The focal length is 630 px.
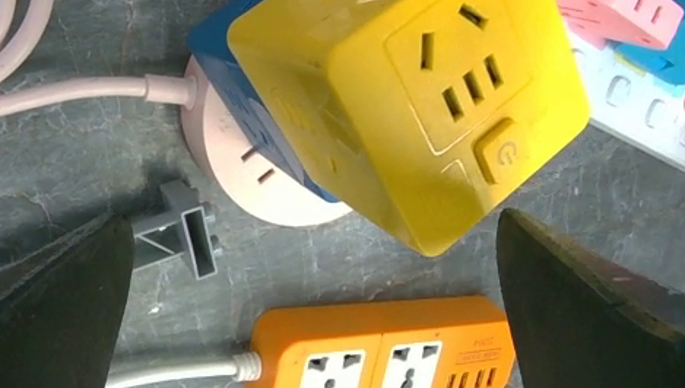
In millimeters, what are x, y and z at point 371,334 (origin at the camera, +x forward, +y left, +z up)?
(320, -14, -69)

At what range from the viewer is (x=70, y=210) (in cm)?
25.2

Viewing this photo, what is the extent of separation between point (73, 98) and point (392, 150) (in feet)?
0.454

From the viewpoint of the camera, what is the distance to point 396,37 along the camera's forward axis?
12.6 centimetres

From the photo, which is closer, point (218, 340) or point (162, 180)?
point (162, 180)

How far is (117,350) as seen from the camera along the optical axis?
0.286 metres

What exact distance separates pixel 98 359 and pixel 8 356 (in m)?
0.038

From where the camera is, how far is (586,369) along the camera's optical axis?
10.3cm

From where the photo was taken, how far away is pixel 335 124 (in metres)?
0.136

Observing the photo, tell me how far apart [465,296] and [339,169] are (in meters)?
0.251

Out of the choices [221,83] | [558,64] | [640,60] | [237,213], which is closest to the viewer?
[558,64]

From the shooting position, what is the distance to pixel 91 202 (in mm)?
255

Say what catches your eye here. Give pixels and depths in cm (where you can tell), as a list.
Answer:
- blue cube [224,50]
- tilted yellow cube socket [414,72]: 13.1 cm

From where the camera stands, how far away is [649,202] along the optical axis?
17.99 inches

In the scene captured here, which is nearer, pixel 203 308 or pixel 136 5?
pixel 136 5

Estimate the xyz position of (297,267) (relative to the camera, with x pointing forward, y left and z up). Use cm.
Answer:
(32.0, 2.3, -3.7)

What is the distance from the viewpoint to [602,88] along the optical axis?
342 mm

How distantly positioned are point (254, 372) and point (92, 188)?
0.391 ft
